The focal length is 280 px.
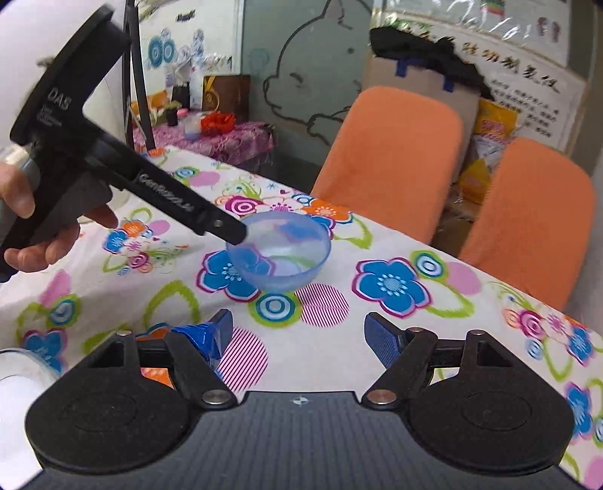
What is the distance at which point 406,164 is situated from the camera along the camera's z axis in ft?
2.256

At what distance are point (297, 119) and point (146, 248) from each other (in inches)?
52.78

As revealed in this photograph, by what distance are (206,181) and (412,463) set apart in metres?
0.466

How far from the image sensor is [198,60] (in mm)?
1588

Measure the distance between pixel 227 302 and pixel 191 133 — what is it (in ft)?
4.333

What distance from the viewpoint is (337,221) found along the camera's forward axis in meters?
0.374

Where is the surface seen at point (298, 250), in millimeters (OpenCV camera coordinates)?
(-4, 4, 314)

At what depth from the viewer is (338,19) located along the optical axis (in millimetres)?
1001

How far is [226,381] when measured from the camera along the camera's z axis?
0.649 ft

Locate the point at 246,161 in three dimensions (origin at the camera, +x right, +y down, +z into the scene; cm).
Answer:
(-28.3, -42.9, 136.9)

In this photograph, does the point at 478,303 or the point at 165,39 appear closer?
the point at 478,303

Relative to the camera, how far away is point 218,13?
129.4 cm

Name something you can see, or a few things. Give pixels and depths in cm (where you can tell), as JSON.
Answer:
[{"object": "blue bowl", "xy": [279, 252], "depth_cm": 31.9}, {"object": "white dish", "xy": [15, 377]}]

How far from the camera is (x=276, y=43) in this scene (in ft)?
4.070

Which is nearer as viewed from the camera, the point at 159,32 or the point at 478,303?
the point at 478,303

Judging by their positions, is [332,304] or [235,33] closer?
[332,304]

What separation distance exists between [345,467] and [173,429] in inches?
1.30

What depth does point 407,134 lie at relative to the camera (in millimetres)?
670
